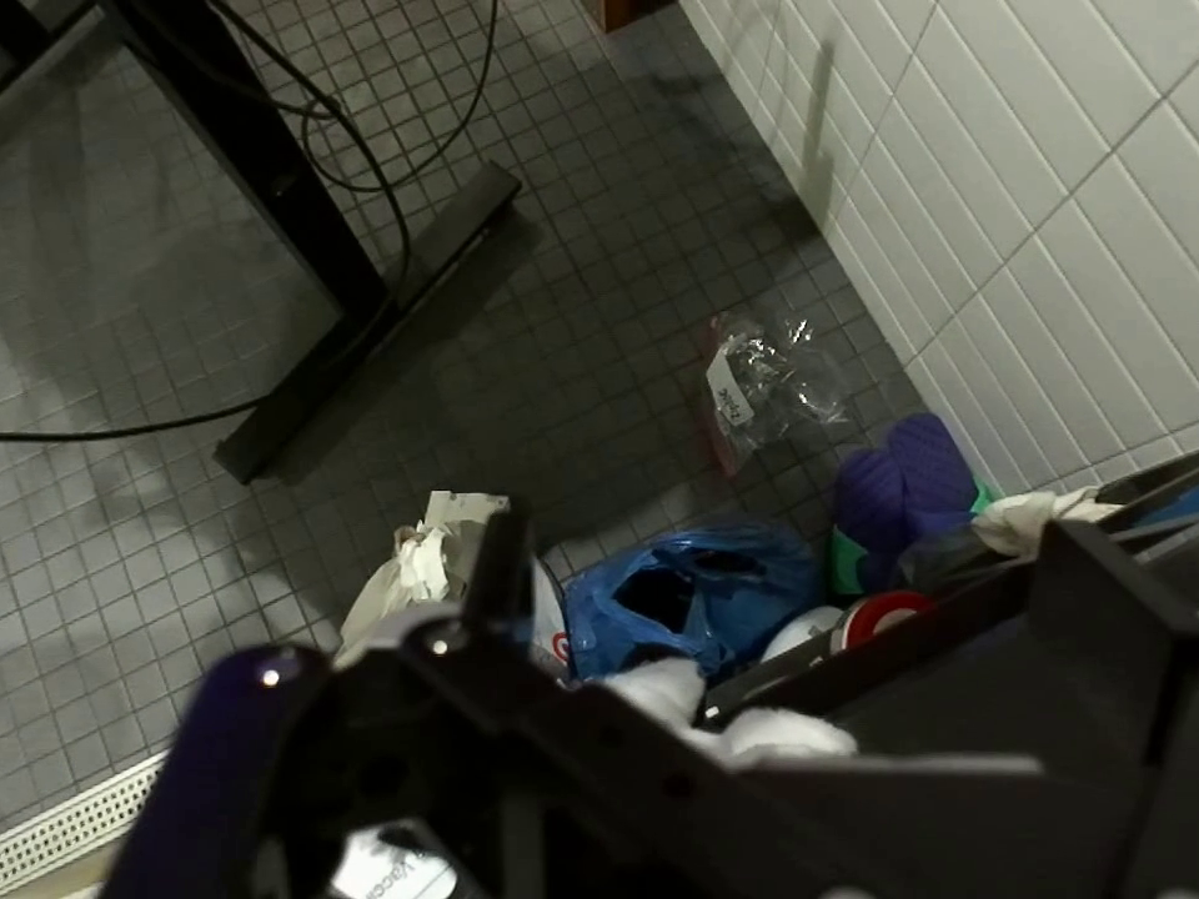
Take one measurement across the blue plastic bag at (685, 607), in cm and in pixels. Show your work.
Real size ≈ 33.1 cm
Endpoints: (568, 625), (820, 587)
Apparent size = √((820 - 568)² + (625 - 587)²) = 255 px
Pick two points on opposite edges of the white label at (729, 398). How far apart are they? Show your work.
Real size ≈ 9.8 cm
Endpoints: (711, 362), (742, 425)
Apparent size = √((742 - 711)² + (425 - 362)²) = 70 px
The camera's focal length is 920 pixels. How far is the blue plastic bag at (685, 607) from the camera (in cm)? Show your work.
Depth = focal length · real size / apparent size = 920 · 33.1 / 255 = 119.4 cm
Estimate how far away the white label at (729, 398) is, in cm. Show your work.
Depth = focal length · real size / apparent size = 920 · 9.8 / 70 = 128.8 cm
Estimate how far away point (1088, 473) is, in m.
1.012
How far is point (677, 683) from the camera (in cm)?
32.0
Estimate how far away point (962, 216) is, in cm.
101.1
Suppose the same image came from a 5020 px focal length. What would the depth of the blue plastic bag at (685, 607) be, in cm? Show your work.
Depth = focal length · real size / apparent size = 5020 · 33.1 / 255 = 651.6 cm
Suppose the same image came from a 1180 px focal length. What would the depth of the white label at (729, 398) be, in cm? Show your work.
Depth = focal length · real size / apparent size = 1180 · 9.8 / 70 = 165.2 cm
